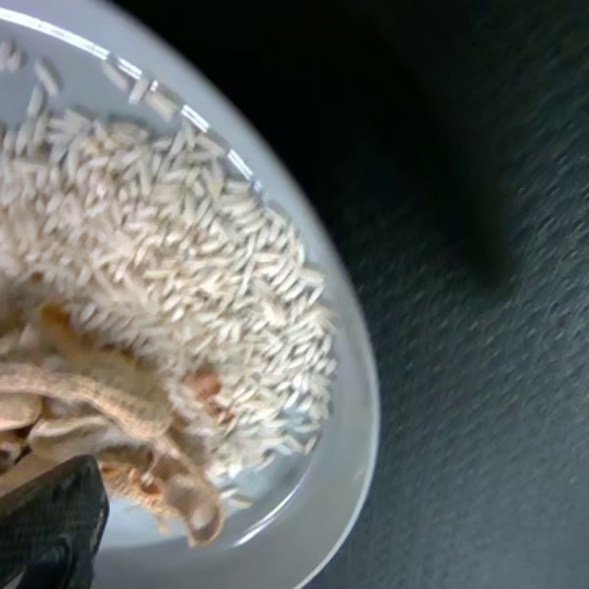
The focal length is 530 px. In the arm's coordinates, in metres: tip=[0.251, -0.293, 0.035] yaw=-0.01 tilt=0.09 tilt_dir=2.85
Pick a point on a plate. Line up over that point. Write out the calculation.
Plate: at (283, 537)
Where the gripper would land: (371, 406)
Gap right in the picture ≈ -0.023 m
Gap up in the picture ≈ -0.051 m
Picture right, in the arm's axes = (cos(yaw), sin(yaw)) = (cos(-0.01), sin(-0.01)) = (1.000, -0.010)
Picture up, in the arm's axes = (-sin(yaw), cos(yaw)) = (0.010, 1.000)
Move = gap right × picture right + gap up × picture up = -0.023 × (1.000, -0.010) + (-0.051) × (0.010, 1.000) = (-0.024, -0.051) m
Goal = tip + move = (0.251, -0.293) + (-0.024, -0.051) = (0.227, -0.344) m
Distance to move = √((-0.024)² + (-0.051)²) = 0.056 m
Lined up to begin with (within 0.02 m)? 0.056 ≥ 0.02, so no
